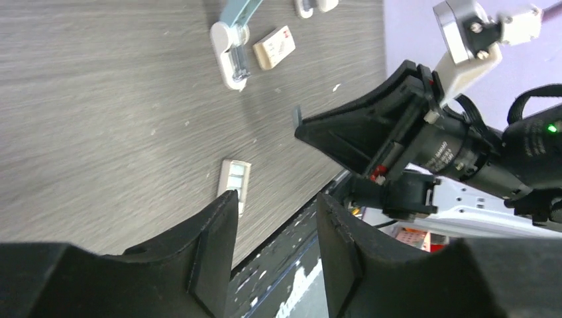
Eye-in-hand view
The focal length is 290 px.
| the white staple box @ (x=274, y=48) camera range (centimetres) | 33.0 |
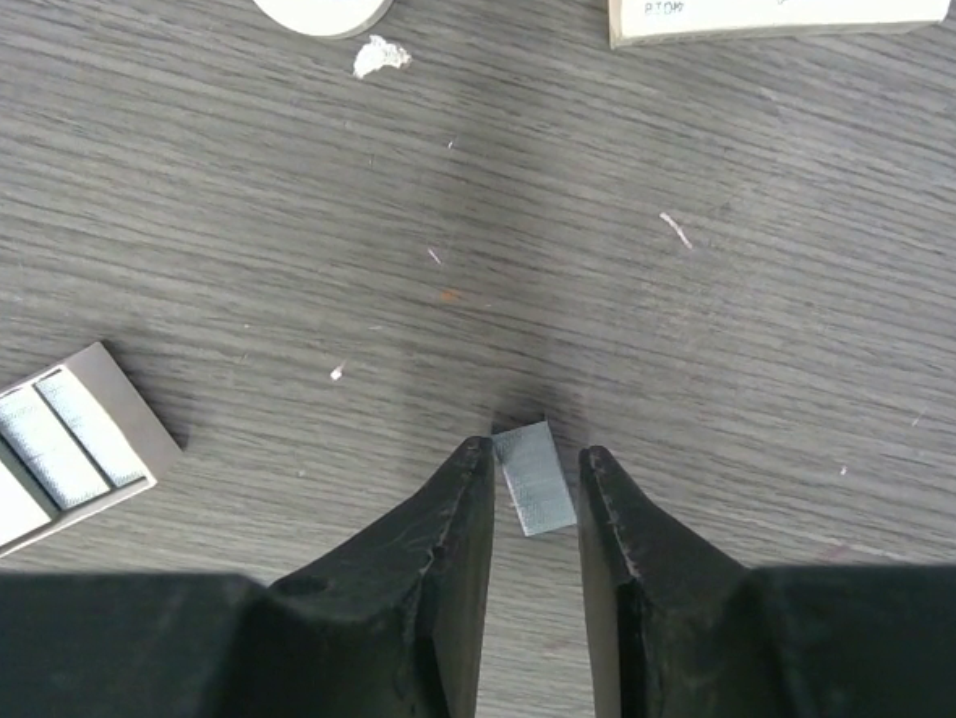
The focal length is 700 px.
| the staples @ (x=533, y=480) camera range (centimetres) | 15.5 |
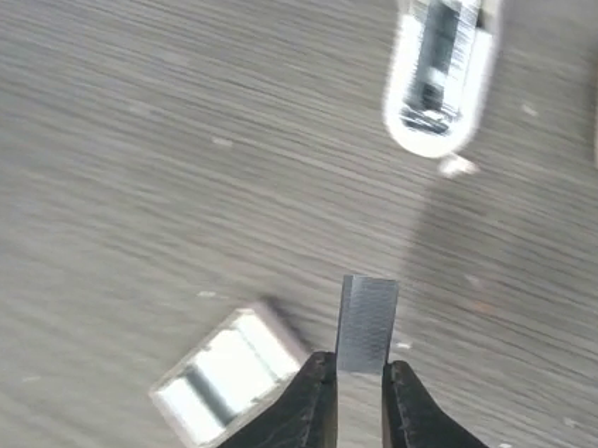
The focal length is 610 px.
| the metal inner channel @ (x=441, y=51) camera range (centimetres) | 17.4 |
